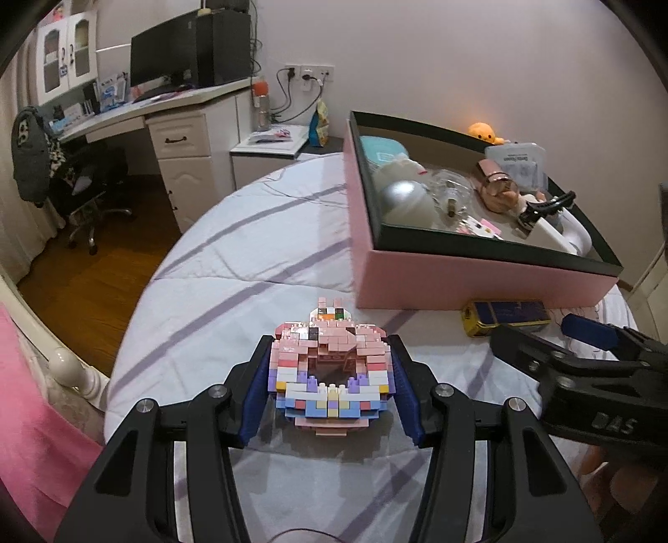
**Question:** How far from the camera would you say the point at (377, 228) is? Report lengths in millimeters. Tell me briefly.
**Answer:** From the lens, the point at (377, 228) is about 119 mm away.

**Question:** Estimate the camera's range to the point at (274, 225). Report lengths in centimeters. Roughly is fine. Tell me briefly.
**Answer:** The point at (274, 225) lies at roughly 19 cm from the camera.

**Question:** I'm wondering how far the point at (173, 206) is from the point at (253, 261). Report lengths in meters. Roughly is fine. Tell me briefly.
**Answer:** The distance separating the point at (253, 261) and the point at (173, 206) is roughly 1.17 m.

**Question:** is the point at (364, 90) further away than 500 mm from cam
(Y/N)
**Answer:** Y

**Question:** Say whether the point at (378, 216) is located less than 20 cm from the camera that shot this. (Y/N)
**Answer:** Y

